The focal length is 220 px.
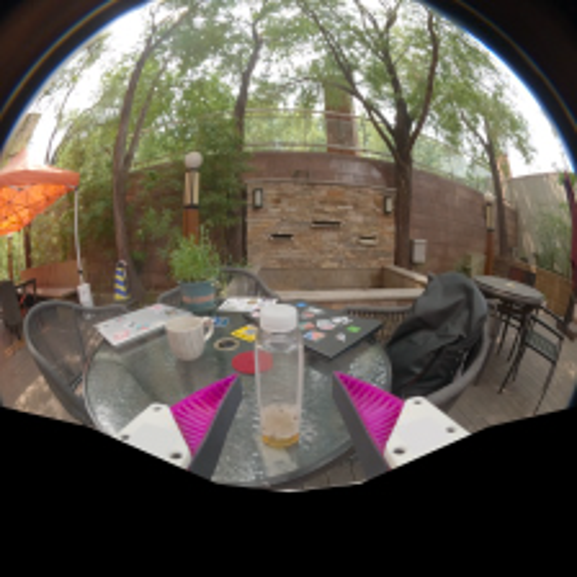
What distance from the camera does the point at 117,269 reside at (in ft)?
8.727

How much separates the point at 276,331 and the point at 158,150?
3.878 meters

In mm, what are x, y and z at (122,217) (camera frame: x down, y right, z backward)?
(-1182, -2851, -2886)

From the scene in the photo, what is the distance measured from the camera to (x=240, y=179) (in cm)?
287.7

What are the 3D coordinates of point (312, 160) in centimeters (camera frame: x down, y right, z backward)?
(-211.2, 38.7, -333.9)

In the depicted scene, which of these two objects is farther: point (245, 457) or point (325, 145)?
point (325, 145)

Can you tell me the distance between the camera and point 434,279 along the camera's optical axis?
618 mm

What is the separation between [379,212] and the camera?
3.535 m

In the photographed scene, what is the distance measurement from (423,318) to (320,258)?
10.220 ft

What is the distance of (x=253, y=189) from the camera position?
10.903 ft

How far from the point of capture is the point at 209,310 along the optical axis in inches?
31.73

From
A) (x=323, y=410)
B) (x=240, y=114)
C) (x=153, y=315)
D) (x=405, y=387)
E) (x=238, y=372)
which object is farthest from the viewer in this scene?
(x=240, y=114)

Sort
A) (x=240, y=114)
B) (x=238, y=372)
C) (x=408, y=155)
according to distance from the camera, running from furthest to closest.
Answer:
(x=408, y=155)
(x=240, y=114)
(x=238, y=372)

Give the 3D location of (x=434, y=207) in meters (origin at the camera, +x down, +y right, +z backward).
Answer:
(-1.605, 2.902, -3.629)

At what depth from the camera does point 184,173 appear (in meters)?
2.753

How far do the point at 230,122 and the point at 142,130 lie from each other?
168.2cm

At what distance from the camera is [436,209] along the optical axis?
11.952 ft

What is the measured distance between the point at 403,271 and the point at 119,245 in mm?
4621

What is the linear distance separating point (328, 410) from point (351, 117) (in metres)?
4.571

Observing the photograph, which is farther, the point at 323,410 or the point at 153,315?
the point at 153,315

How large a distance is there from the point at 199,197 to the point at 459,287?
2965 millimetres

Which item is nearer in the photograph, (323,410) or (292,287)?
(323,410)

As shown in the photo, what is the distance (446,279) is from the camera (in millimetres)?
564
